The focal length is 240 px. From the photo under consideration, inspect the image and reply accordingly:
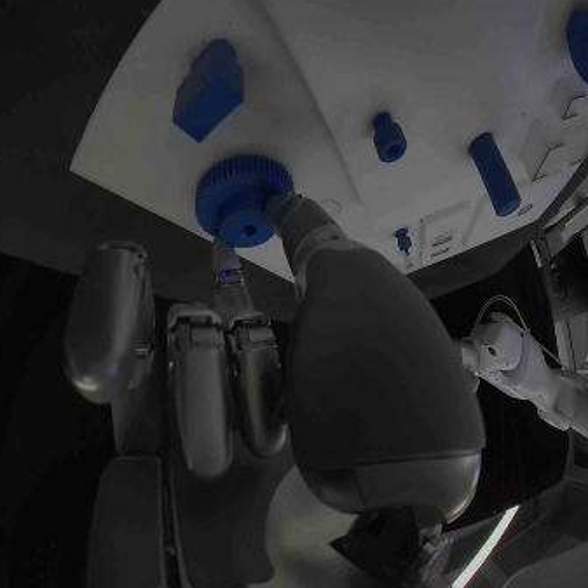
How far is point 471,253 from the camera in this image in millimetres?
353

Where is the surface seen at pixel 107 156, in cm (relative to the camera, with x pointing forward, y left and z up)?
(8.4, 9.0, 5.3)

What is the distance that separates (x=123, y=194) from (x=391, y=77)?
142 millimetres

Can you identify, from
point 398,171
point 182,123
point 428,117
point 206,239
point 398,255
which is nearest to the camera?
point 182,123

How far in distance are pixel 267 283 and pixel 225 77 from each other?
0.235m

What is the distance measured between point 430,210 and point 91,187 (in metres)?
0.263

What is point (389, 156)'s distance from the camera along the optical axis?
0.087m

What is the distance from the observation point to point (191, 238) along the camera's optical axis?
0.561 feet

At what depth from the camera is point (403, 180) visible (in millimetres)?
126

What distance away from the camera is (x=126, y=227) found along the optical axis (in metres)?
0.140

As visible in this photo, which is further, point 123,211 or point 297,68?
point 123,211

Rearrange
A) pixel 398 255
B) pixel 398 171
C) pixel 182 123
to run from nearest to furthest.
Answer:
pixel 182 123 < pixel 398 171 < pixel 398 255

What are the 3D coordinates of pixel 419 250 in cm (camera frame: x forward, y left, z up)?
(27.5, -16.1, 4.3)

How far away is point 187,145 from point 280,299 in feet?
0.854

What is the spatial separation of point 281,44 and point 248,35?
0.012 m

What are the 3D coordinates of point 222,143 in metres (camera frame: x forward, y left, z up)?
(0.099, 0.034, 0.057)

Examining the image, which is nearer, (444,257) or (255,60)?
(255,60)

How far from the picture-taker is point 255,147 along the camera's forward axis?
105 millimetres

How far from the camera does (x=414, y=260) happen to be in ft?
1.023

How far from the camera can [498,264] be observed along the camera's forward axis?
48.2cm

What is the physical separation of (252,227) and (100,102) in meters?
0.093

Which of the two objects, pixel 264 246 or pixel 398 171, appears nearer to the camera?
pixel 398 171

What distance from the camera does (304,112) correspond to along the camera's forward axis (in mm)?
93
